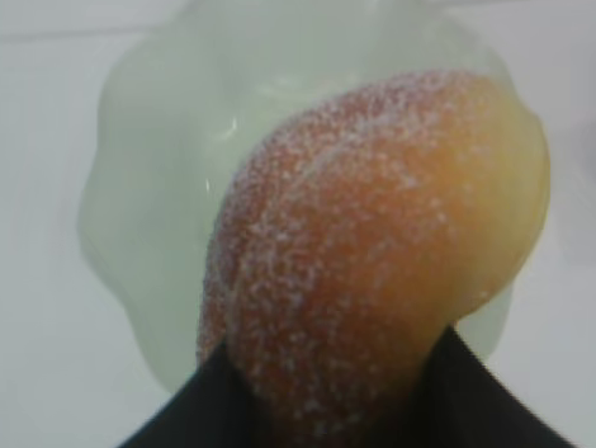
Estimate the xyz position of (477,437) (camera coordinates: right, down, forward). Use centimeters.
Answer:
(2.2, 2.6, 7.7)

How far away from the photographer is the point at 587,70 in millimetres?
362

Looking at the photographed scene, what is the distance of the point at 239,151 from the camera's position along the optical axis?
344 millimetres

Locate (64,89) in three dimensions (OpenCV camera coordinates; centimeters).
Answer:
(-13.1, -7.6, 35.5)

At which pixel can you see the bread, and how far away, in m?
(365, 273), 0.086 m

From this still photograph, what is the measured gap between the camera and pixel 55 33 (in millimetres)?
359

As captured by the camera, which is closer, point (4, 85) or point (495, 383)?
point (495, 383)

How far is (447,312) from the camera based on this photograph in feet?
0.303

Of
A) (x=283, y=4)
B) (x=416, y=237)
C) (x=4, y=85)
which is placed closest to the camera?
(x=416, y=237)

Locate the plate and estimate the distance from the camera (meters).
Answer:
(138, 197), 0.308 meters

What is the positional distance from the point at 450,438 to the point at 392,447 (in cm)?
1.4

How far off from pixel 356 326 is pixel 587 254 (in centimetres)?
30.2

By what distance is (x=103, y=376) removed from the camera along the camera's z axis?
1.090 ft

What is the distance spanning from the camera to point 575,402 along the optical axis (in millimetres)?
332

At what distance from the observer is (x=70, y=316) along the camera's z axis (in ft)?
1.105

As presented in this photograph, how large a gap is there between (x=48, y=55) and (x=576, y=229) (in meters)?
0.313

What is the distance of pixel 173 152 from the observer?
1.074ft

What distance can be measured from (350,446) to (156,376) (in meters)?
0.260

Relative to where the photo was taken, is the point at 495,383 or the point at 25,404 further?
the point at 25,404
